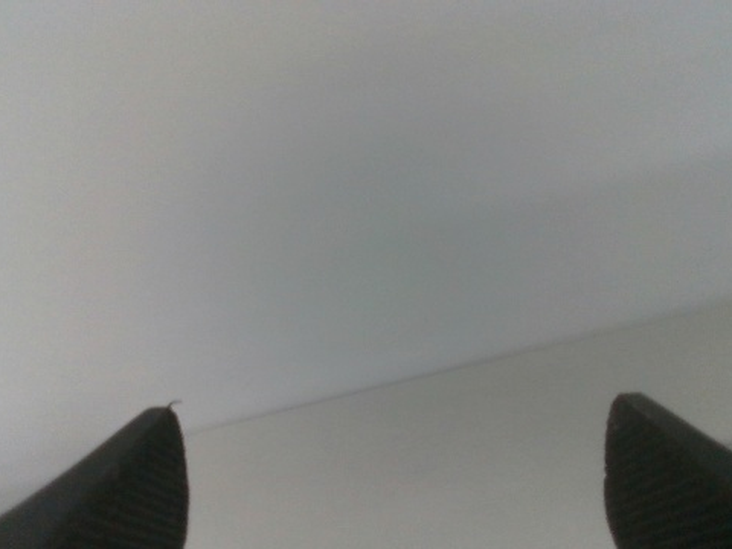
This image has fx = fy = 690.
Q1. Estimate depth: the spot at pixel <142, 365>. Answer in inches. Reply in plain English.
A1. In camera coordinates, the spot at pixel <142, 365> has a depth of 25.7 in.

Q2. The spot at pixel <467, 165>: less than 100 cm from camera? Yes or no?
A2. Yes

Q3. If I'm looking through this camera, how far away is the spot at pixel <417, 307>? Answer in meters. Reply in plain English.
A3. Looking through the camera, the spot at pixel <417, 307> is about 0.669 m away.

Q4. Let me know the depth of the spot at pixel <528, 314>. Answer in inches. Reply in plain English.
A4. In this image, the depth of the spot at pixel <528, 314> is roughly 27.3 in.

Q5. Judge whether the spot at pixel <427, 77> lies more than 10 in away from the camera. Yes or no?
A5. Yes

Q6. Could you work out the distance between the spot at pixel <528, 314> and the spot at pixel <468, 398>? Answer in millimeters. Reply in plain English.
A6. The distance of the spot at pixel <528, 314> from the spot at pixel <468, 398> is about 105 mm.

